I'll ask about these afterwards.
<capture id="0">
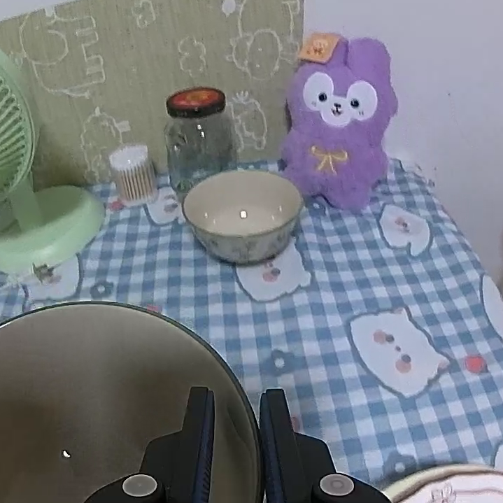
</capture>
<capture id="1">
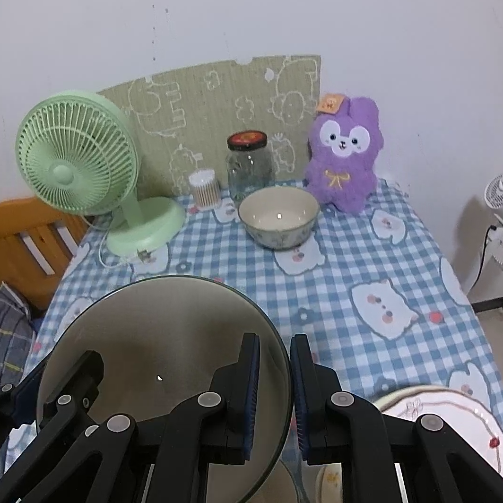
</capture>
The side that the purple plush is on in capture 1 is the right.
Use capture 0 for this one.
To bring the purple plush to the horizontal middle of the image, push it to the left.
